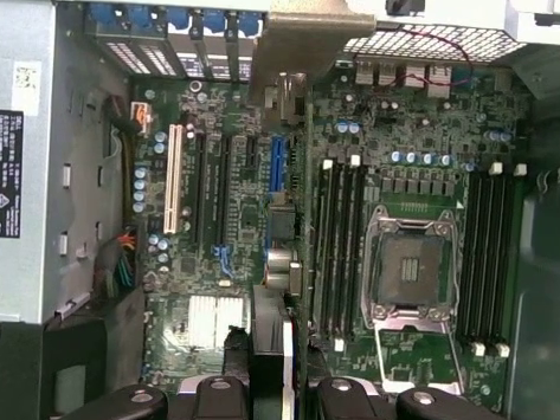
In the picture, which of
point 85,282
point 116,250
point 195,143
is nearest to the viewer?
point 85,282

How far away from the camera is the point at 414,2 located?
0.760ft

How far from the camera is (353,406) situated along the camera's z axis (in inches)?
3.89

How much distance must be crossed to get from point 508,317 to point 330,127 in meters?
0.22

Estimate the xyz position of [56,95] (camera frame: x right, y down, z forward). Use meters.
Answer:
(-0.115, -0.059, 0.231)

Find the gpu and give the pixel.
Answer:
(280,128)

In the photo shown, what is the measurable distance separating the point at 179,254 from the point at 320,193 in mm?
125

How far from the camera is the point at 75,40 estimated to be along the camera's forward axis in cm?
24.7

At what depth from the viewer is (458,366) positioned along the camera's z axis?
0.40 meters

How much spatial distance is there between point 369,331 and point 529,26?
0.25 meters

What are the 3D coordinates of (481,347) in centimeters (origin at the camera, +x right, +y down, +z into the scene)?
(16.1, 11.0, 38.4)

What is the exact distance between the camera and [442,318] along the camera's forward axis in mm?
392

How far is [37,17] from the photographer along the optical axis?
221 mm

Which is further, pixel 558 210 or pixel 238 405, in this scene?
pixel 558 210

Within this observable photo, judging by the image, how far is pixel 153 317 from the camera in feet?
1.24

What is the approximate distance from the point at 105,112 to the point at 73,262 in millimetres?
105

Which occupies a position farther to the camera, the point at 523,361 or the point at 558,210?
the point at 523,361

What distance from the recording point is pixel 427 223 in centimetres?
39.1
